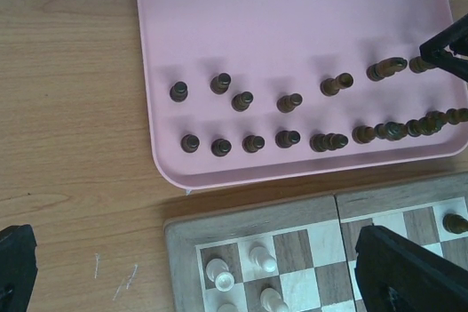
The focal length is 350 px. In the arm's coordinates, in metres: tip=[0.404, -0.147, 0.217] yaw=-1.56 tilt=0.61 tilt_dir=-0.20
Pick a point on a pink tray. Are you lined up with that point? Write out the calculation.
Pink tray: pixel (282, 15)
Spot straight below the gripper: (162, 201)
Gap right in the image ~ 0.111 m
Gap up in the image ~ 0.171 m
Image right, in the arm's axes = (cos(yaw), sin(yaw)) = (cos(-1.56), sin(-1.56)) = (0.011, -1.000)
Image up, in the arm's axes = (-sin(yaw), cos(yaw)) = (1.000, 0.011)
Move = gap right * image right + gap up * image up = 0.111 * (0.011, -1.000) + 0.171 * (1.000, 0.011) = (0.172, -0.109) m
New position = tip + move = (0.404, -0.147) + (0.172, -0.109) = (0.576, -0.256) m
Distance to move = sqrt(0.172**2 + (-0.109)**2) = 0.204 m
Lined up (within 0.02 m)? 0.204 >= 0.02, so no
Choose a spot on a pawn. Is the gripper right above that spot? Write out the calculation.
Pawn: pixel (271, 300)
Spot straight below the gripper: (162, 201)
Gap right in the image ~ 0.080 m
Gap up in the image ~ -0.072 m
Image right, in the arm's axes = (cos(yaw), sin(yaw)) = (cos(-1.56), sin(-1.56)) = (0.011, -1.000)
Image up, in the arm's axes = (-sin(yaw), cos(yaw)) = (1.000, 0.011)
Move = gap right * image right + gap up * image up = 0.080 * (0.011, -1.000) + (-0.072) * (1.000, 0.011) = (-0.071, -0.081) m
New position = tip + move = (0.404, -0.147) + (-0.071, -0.081) = (0.333, -0.228) m
Distance to move = sqrt((-0.071)**2 + (-0.081)**2) = 0.108 m
Lined up (within 0.02 m)? 0.108 >= 0.02, so no
